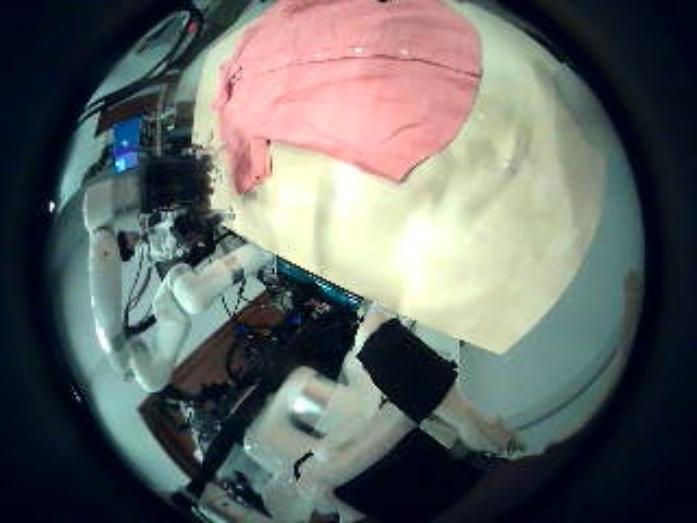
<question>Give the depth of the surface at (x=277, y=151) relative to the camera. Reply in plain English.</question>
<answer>About 30.0 cm from the camera.</answer>
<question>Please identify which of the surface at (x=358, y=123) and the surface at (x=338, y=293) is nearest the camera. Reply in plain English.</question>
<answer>Pretty sure it's the surface at (x=358, y=123).</answer>
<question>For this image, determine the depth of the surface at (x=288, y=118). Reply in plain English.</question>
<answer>That's 24.9 cm.</answer>
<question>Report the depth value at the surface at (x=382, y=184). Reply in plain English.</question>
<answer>The surface at (x=382, y=184) sits about 25.0 cm away.</answer>
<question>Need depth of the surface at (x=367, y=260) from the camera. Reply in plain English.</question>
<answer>Roughly 33.2 cm from the viewpoint.</answer>
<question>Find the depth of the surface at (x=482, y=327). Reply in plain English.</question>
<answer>27.5 cm.</answer>
